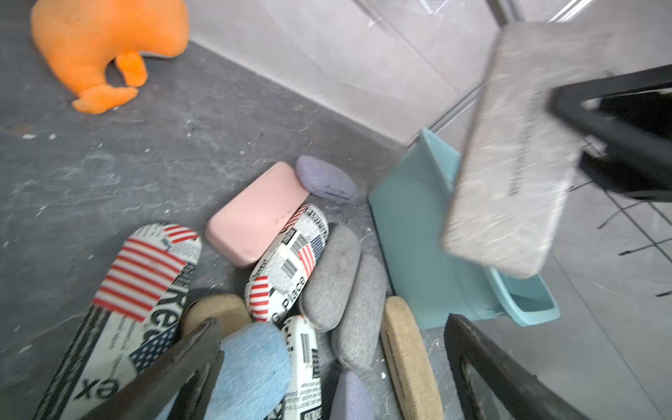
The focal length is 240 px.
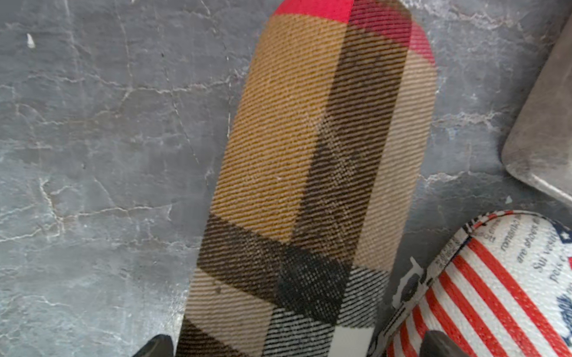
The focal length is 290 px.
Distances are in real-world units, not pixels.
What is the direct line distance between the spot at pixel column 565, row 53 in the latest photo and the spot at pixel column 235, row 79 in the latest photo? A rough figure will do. Roughly 12 centimeters
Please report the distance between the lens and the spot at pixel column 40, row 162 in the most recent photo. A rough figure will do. Roughly 12 centimeters
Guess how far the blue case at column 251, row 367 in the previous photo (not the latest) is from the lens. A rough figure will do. Roughly 17 centimeters
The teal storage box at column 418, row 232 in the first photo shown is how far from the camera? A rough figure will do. Roughly 39 centimeters
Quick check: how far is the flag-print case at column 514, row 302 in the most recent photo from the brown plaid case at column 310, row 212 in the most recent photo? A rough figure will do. Roughly 7 centimeters
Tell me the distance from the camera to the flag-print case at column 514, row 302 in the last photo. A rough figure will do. Roughly 9 centimeters
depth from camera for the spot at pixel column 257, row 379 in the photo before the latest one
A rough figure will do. Roughly 17 centimeters
